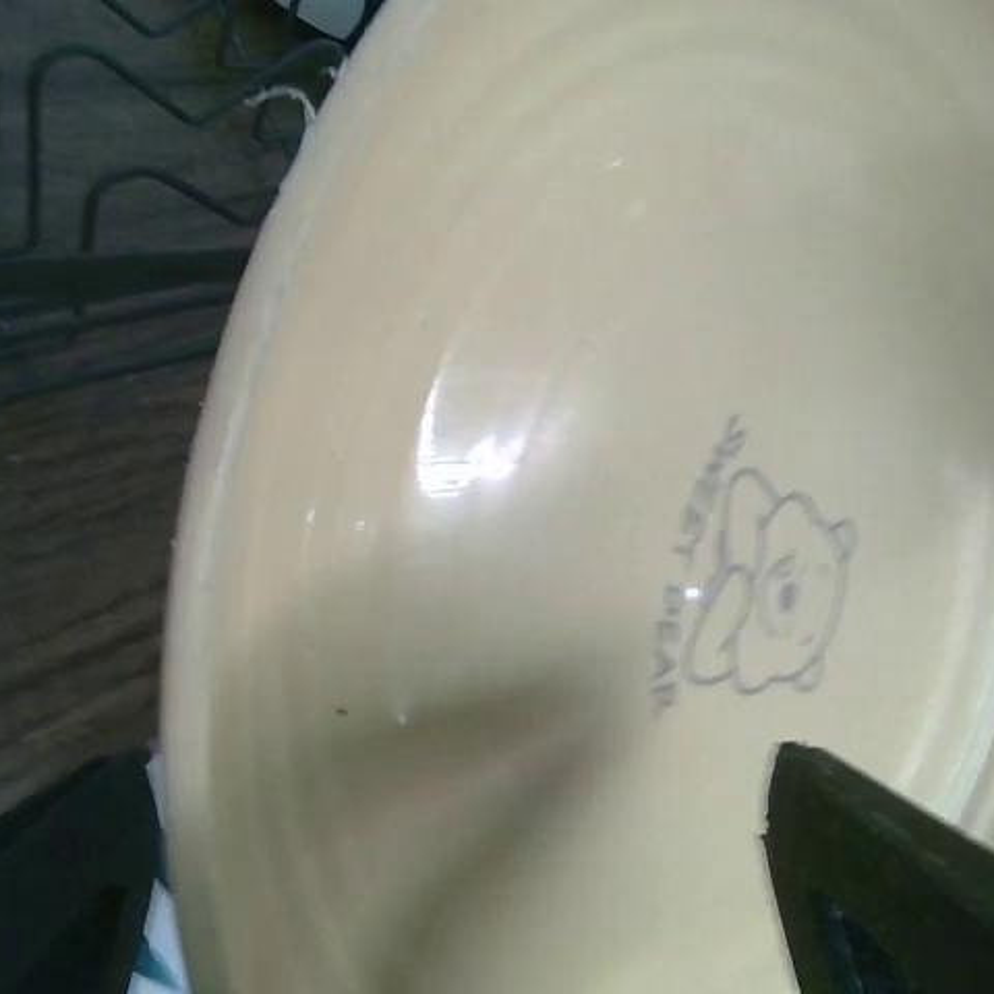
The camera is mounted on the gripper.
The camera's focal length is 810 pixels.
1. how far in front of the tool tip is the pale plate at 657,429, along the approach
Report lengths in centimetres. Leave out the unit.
3.6
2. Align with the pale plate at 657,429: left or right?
right
